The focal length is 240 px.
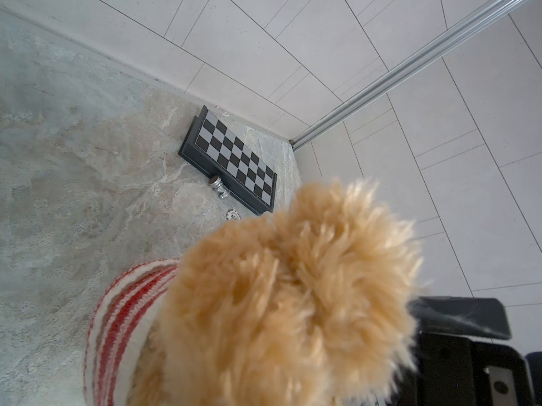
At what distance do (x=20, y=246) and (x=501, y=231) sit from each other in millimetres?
887

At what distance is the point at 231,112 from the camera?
2.273ft

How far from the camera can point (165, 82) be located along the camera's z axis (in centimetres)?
52.8

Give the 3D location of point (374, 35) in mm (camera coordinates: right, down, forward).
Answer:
(234, -362, 617)

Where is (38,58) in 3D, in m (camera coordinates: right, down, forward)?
(-0.349, -0.205, 0.326)

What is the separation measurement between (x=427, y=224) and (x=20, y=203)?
2.749ft

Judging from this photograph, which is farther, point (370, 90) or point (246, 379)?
point (370, 90)

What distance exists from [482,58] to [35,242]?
0.947 meters

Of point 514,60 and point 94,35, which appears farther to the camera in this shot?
point 514,60

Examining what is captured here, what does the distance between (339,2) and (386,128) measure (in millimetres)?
364

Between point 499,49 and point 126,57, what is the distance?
82.6cm

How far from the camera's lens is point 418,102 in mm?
728

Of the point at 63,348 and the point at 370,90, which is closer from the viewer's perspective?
the point at 63,348

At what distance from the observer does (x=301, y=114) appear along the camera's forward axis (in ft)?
2.650

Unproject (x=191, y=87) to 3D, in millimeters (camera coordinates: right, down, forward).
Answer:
(-197, -262, 574)

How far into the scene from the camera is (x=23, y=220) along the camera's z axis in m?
0.248

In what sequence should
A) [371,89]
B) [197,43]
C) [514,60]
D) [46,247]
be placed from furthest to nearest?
[371,89] → [514,60] → [197,43] → [46,247]

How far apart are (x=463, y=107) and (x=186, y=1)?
0.672m

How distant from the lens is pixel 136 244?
0.342 m

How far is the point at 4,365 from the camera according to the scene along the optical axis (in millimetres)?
198

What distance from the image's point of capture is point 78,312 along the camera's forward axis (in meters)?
0.259

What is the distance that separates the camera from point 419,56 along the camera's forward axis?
0.712 metres

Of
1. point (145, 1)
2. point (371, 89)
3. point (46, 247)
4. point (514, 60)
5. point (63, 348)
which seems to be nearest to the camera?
point (63, 348)
